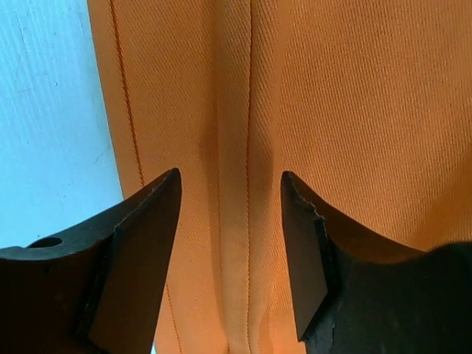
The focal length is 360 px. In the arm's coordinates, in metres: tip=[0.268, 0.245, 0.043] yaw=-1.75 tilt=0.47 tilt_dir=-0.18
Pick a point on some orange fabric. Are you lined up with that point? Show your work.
Orange fabric: at (353, 51)
Going straight down, the gripper lands at: (231, 156)
Offset right in the image ≈ 0.051 m
Offset up in the image ≈ 0.049 m
Image right, in the arm's axes = (cos(yaw), sin(yaw)) = (cos(-1.75), sin(-1.75)) = (-0.178, -0.984)
Image up, in the arm's axes = (-sin(yaw), cos(yaw)) = (0.984, -0.178)
Move = offset right * image right + offset up * image up = 0.051 * (-0.178, -0.984) + 0.049 * (0.984, -0.178) = (0.039, -0.059) m
Target = tip + move = (0.268, 0.245) + (0.039, -0.059) = (0.307, 0.186) m
Length of the move = sqrt(0.039^2 + (-0.059)^2) = 0.071 m
Lined up (within 0.02 m)? 0.071 >= 0.02, so no
